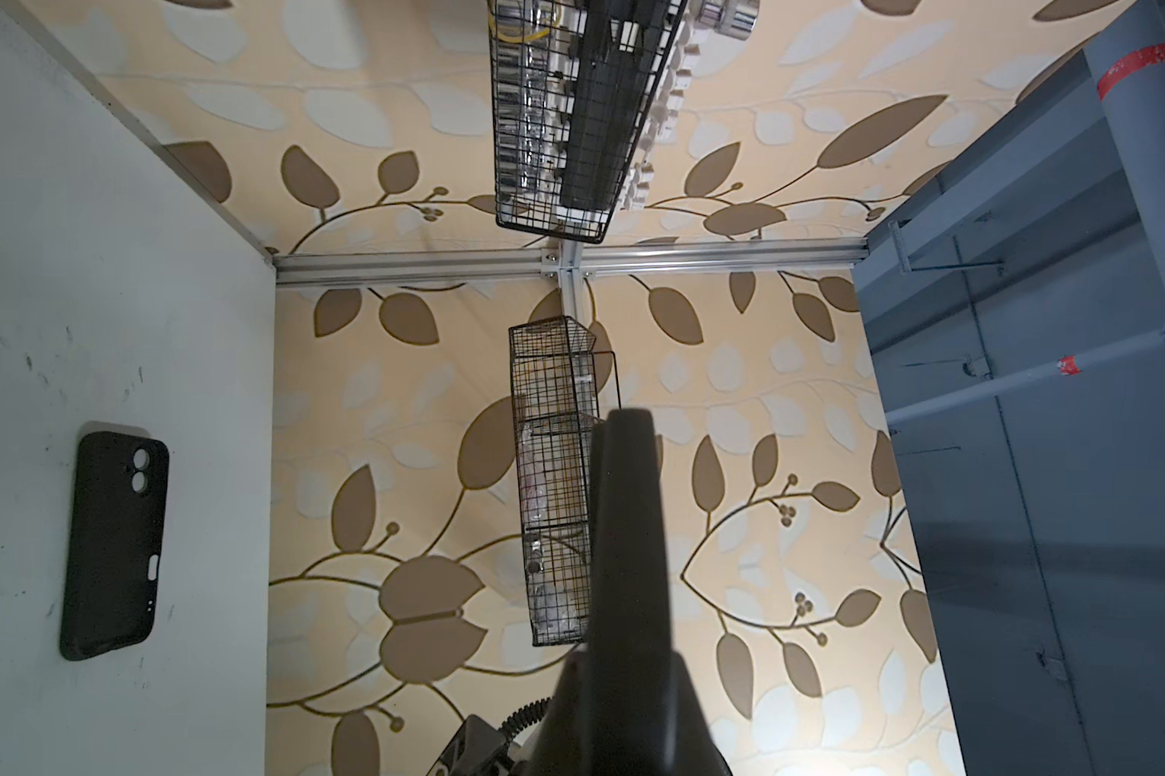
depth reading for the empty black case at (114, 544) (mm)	385
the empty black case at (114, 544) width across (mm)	71
